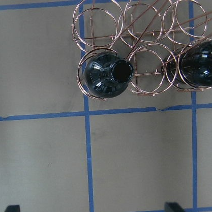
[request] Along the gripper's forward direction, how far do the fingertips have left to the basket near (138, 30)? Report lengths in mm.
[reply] Still 362 mm.
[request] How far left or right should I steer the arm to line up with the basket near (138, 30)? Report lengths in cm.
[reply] Close to 12.6 cm right.
